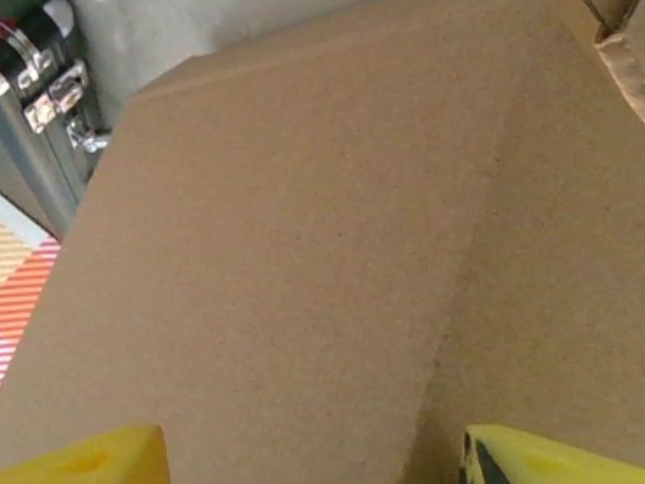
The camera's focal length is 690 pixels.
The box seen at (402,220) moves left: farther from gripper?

Nope.

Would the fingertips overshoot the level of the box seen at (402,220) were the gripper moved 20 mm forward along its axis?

Nope.

